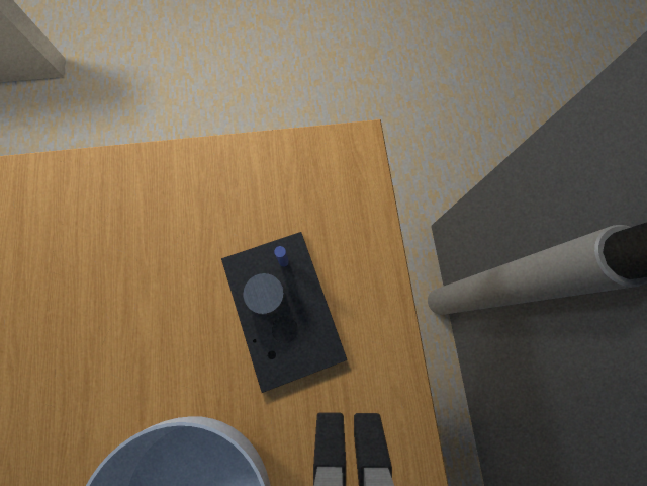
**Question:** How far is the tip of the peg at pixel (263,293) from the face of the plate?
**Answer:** 4 cm

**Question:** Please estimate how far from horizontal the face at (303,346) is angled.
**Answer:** 0°

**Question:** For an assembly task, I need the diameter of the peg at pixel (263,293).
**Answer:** 5 cm

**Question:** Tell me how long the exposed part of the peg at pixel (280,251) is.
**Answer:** 6 cm

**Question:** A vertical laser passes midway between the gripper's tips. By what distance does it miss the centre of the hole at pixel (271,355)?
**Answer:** 7 cm

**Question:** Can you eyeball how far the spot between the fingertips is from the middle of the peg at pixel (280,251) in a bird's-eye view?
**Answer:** 14 cm

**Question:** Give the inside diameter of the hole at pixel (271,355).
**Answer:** 1 cm

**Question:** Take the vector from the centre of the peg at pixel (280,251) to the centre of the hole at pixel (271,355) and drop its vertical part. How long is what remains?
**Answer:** 12 cm

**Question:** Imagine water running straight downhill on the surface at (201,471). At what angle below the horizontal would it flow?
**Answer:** 0°

